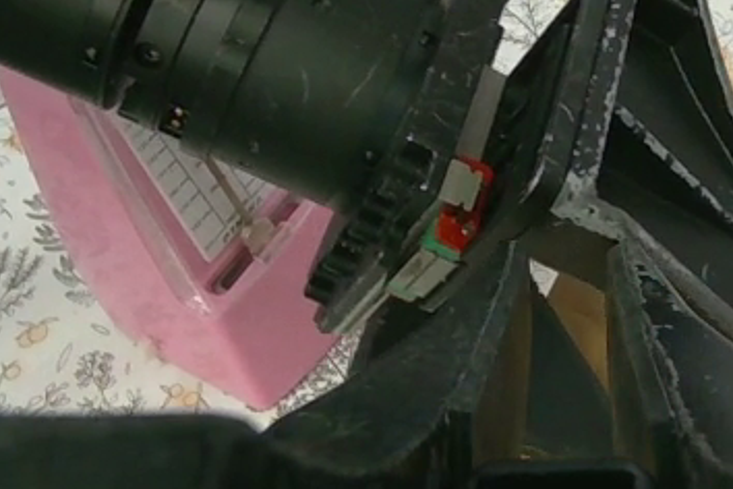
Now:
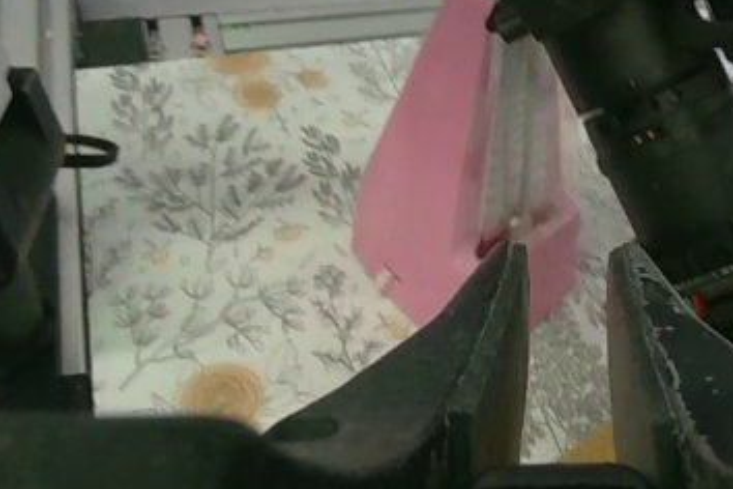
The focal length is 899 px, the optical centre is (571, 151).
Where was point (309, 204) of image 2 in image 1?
[52, 288]
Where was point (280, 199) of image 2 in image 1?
[16, 298]
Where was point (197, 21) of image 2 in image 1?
out of view
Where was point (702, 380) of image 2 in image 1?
on the gripper
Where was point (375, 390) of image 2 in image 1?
on the gripper
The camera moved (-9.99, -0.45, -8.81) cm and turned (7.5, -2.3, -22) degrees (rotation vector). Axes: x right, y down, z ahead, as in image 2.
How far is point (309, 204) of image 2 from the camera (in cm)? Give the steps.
Match in image 1: (52, 288)
Lens distortion: small
Without the rotation = (52, 288) rotated by (-7.5, 2.3, 22) degrees = (56, 205)
Parallax in x = 56 - 309 = -253 px
Pixels from centre = 56 - 571 = -515 px
Depth = (focal length * move right - pixels from centre * move ahead) / parallax = (899 * (-9.99) - (-515) * (-8.81)) / (-253) = (-8981.01 - 4537.15) / (-253) = -13518.16 / (-253) = 53.4 cm
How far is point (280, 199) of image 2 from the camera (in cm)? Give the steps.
Match in image 1: (16, 298)
Lens distortion: small
Without the rotation = (16, 298) rotated by (-7.5, 2.3, 22) degrees = (20, 201)
Parallax in x = 20 - 280 = -260 px
Pixels from centre = 20 - 571 = -551 px
Depth = (focal length * move right - pixels from centre * move ahead) / parallax = (899 * (-9.99) - (-551) * (-8.81)) / (-260) = (-8981.01 - 4854.31) / (-260) = -13835.32 / (-260) = 53.2 cm
